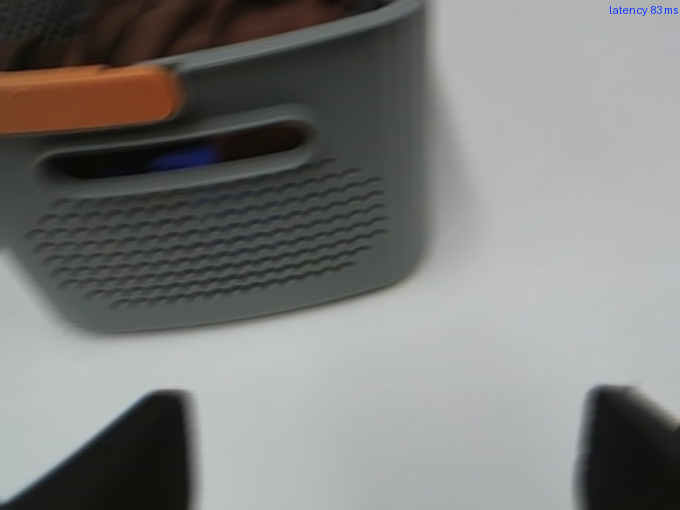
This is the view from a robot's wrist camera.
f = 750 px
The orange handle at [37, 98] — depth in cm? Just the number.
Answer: 29.7
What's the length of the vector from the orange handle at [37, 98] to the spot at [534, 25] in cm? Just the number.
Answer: 43.8
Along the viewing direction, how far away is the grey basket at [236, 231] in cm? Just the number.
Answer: 38.3
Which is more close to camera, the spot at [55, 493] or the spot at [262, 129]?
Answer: spot at [55, 493]
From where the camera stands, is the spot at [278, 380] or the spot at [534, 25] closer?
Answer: spot at [278, 380]
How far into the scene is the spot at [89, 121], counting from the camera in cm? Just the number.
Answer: 30.4
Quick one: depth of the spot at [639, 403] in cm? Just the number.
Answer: 10.9
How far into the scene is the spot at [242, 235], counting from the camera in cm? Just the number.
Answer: 38.6
